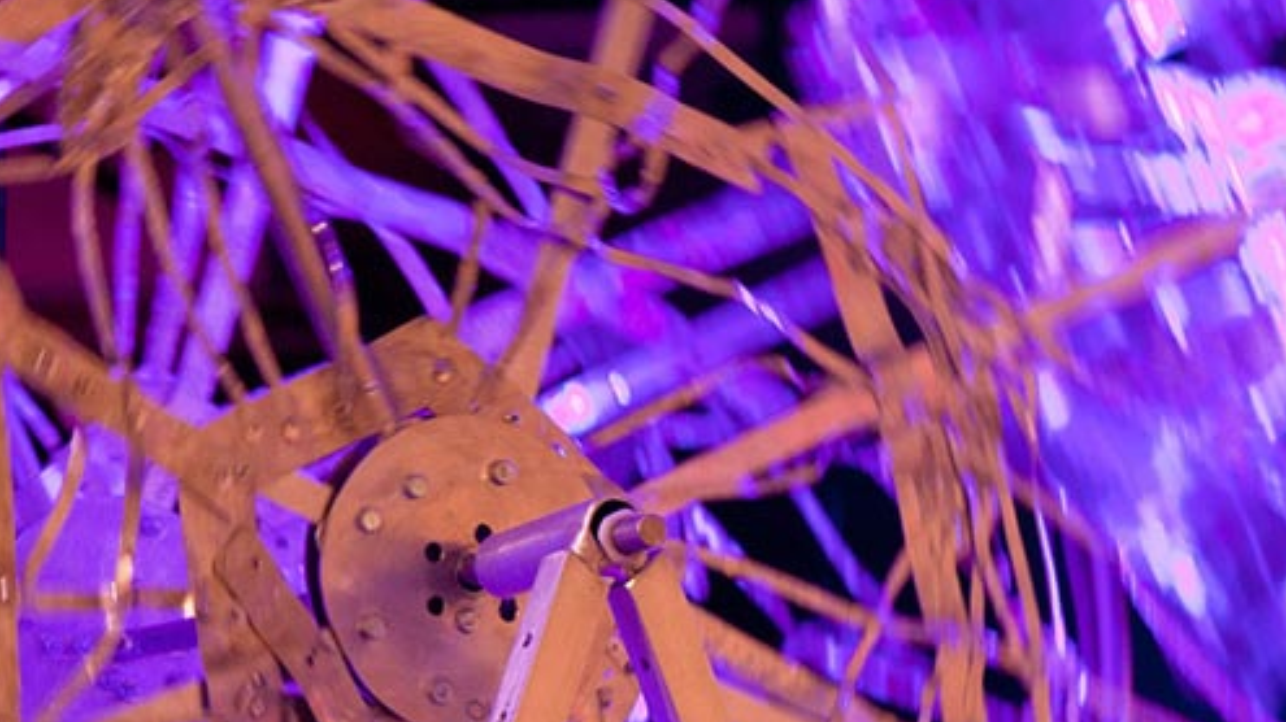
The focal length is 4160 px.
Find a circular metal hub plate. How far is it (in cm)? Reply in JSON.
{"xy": [424, 557], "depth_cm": 163.9}
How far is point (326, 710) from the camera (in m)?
1.610
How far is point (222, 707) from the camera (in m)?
1.587
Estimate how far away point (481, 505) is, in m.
1.659
